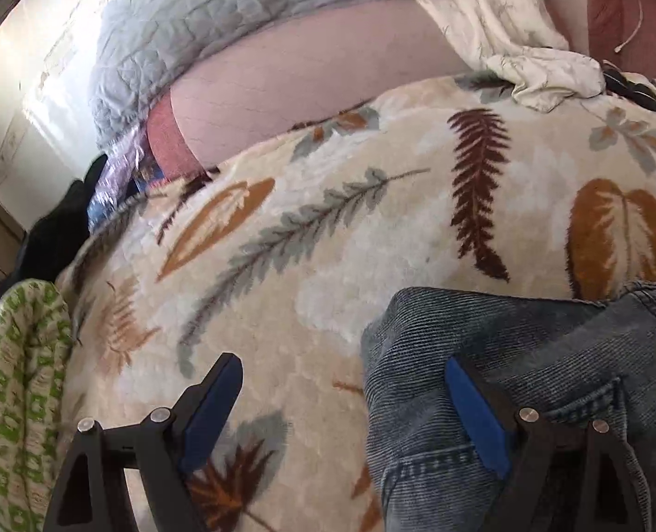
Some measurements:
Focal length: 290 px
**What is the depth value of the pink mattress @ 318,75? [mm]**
In this image, the depth of the pink mattress @ 318,75 is roughly 331 millimeters.

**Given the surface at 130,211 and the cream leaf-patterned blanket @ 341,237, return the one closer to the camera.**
Comparing the surface at 130,211 and the cream leaf-patterned blanket @ 341,237, the smaller distance from the camera belongs to the cream leaf-patterned blanket @ 341,237.

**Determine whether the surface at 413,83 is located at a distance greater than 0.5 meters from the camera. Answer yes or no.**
No

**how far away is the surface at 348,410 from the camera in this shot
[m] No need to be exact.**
The camera is separated from the surface at 348,410 by 0.14 meters.

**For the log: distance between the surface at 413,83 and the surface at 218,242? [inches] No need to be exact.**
The surface at 218,242 lies at a distance from the surface at 413,83 of about 13 inches.

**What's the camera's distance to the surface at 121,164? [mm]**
From where the picture was taken, the surface at 121,164 is about 418 millimeters away.

